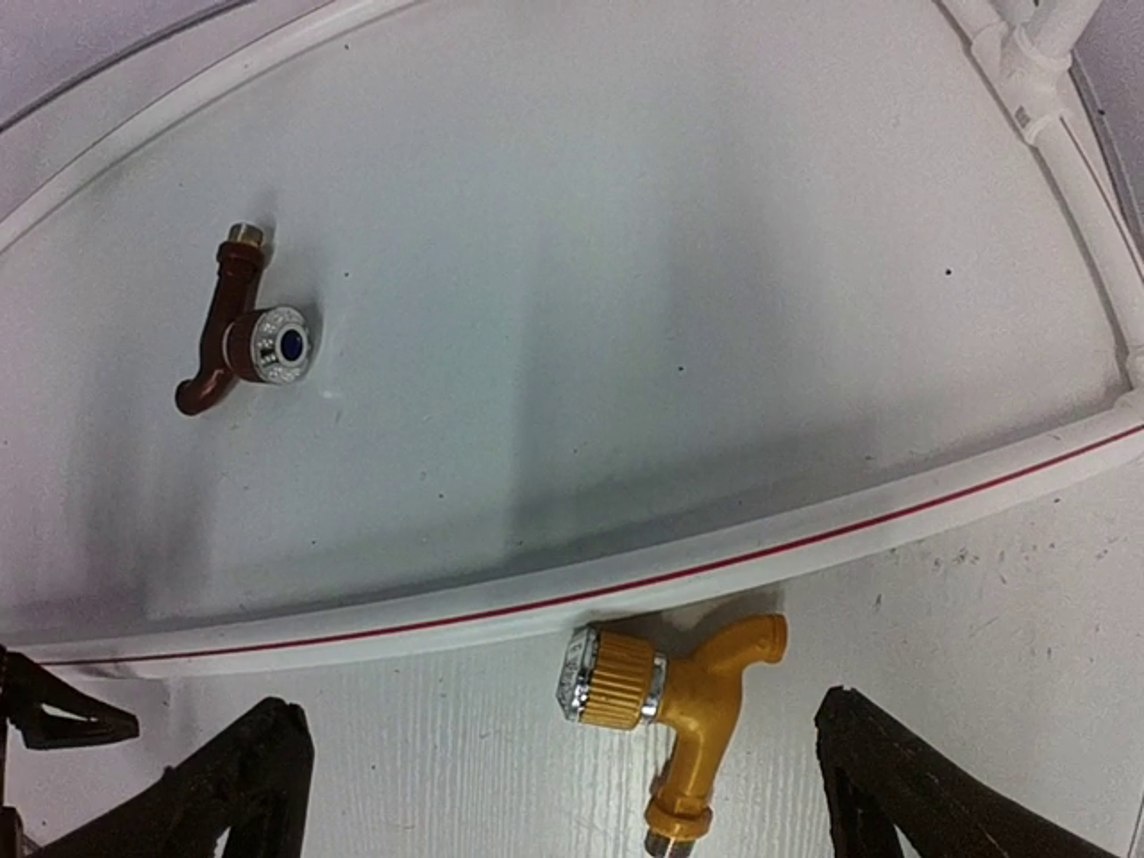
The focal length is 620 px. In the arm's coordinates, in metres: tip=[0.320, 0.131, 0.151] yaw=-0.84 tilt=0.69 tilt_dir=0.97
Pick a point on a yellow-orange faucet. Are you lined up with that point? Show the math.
Yellow-orange faucet: pixel (617, 683)
Spot straight below the gripper: (636, 637)
Offset right in the picture ≈ -0.006 m
Offset up in the picture ≈ -0.015 m
Picture right, in the arm's axes = (cos(yaw), sin(yaw)) = (cos(-0.84), sin(-0.84)) = (0.667, -0.745)
Picture up, in the arm's axes = (-sin(yaw), cos(yaw)) = (0.745, 0.667)
Move = offset right × picture right + offset up × picture up = -0.006 × (0.667, -0.745) + (-0.015) × (0.745, 0.667) = (-0.015, -0.006) m
Target = tip + move = (0.320, 0.131) + (-0.015, -0.006) = (0.305, 0.125) m
Length of the move = √((-0.015)² + (-0.006)²) = 0.016 m
Lined up (within 0.02 m)? 0.016 < 0.02, so yes
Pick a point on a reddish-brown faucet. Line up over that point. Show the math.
Reddish-brown faucet: pixel (240, 254)
Spot straight below the gripper: (636, 637)
Offset right in the picture ≈ -0.207 m
Offset up in the picture ≈ 0.190 m
Picture right, in the arm's axes = (cos(yaw), sin(yaw)) = (cos(-0.84), sin(-0.84)) = (0.667, -0.745)
Picture up, in the arm's axes = (-sin(yaw), cos(yaw)) = (0.745, 0.667)
Move = offset right × picture right + offset up × picture up = -0.207 × (0.667, -0.745) + 0.190 × (0.745, 0.667) = (0.003, 0.281) m
Target = tip + move = (0.320, 0.131) + (0.003, 0.281) = (0.323, 0.412) m
Length of the move = √(0.003² + 0.281²) = 0.281 m
Already lined up (within 0.02 m)? 0.281 ≥ 0.02, so no
